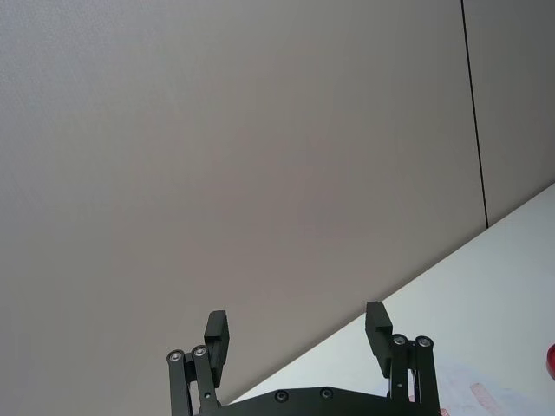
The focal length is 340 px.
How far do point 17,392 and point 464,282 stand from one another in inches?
18.54

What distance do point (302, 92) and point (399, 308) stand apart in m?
0.27

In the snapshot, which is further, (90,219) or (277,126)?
(277,126)

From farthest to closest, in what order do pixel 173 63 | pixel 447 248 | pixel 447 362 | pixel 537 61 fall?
pixel 537 61
pixel 447 248
pixel 447 362
pixel 173 63

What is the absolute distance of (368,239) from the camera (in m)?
0.43

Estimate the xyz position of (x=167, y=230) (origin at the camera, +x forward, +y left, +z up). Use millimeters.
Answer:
(309, 101, -25)

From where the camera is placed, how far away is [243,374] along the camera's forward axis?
0.36 meters

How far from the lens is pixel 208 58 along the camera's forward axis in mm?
304

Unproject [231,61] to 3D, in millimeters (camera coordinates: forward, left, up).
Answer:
(315, 44, 130)

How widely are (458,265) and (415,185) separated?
125mm

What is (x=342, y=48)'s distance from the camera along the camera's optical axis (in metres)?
0.37

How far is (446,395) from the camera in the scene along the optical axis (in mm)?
294

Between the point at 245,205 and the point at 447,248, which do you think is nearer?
the point at 245,205

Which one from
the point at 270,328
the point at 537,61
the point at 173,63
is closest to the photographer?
the point at 173,63

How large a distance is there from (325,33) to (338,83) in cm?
5.3

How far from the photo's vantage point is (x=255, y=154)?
0.34 metres

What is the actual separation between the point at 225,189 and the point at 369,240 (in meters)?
0.20

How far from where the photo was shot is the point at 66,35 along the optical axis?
0.25 meters

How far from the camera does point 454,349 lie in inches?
13.28

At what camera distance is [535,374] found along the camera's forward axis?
0.993 ft

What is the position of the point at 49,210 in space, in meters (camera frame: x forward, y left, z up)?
(0.263, 0.178, -0.006)

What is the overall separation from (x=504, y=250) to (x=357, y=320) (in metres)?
0.24

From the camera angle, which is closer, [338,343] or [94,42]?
[94,42]
